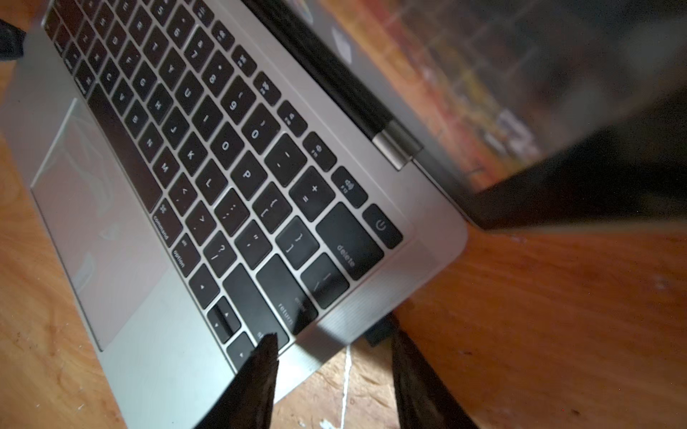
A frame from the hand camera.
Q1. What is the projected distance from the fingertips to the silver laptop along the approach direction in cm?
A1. Roughly 4.9 centimetres

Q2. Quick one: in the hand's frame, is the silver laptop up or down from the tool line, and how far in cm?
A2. 5.8 centimetres up

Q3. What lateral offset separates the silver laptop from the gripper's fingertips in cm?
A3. 3.6 centimetres to the left

